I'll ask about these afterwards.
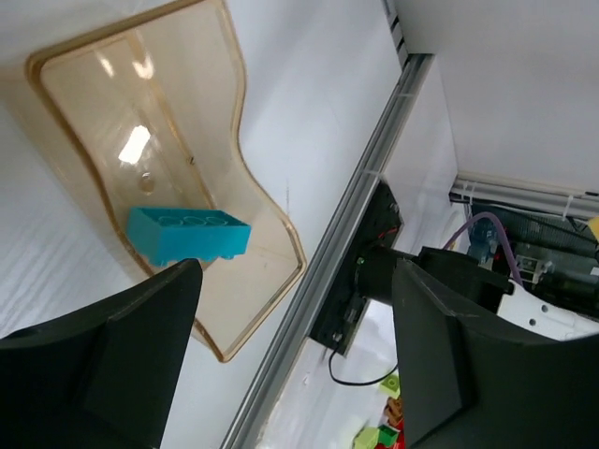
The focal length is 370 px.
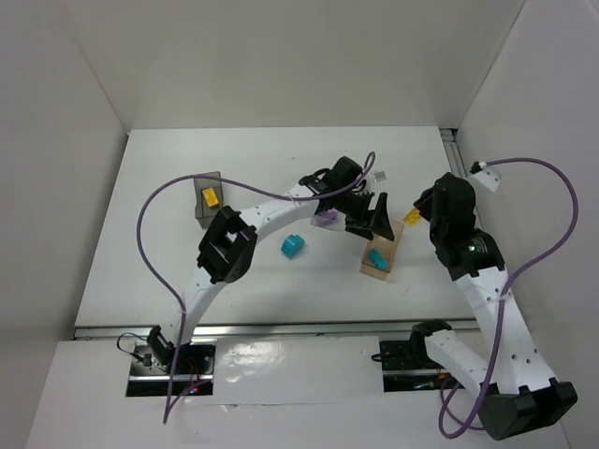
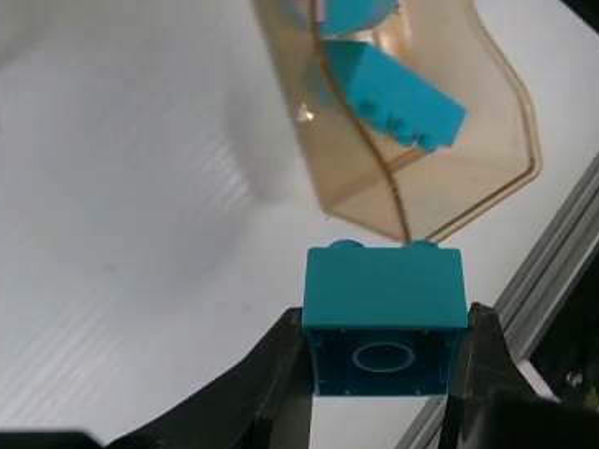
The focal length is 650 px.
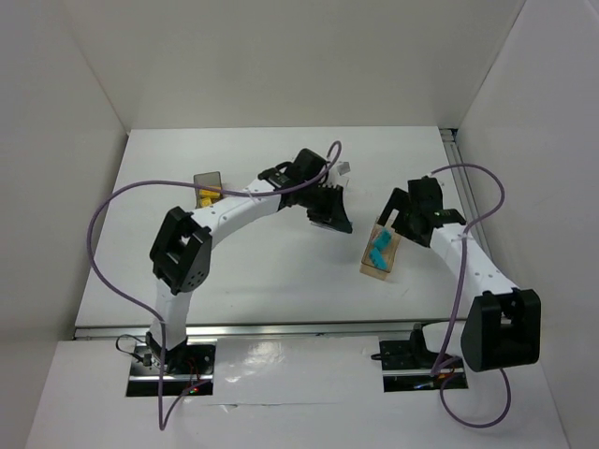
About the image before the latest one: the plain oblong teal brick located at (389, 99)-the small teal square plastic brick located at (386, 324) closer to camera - The small teal square plastic brick
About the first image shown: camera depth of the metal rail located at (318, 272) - 14.8 inches
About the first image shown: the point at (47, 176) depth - 6.5 inches
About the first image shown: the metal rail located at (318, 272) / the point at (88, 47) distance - 10.6 inches
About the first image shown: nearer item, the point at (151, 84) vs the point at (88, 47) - The point at (88, 47)
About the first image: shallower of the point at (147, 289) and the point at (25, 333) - The point at (25, 333)
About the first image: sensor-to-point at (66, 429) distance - 2.8 inches
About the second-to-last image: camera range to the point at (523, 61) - 13.6 inches
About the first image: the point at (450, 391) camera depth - 3.2 inches
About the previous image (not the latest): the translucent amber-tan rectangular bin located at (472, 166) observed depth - 11.3 inches
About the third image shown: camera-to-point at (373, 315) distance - 5.0 inches
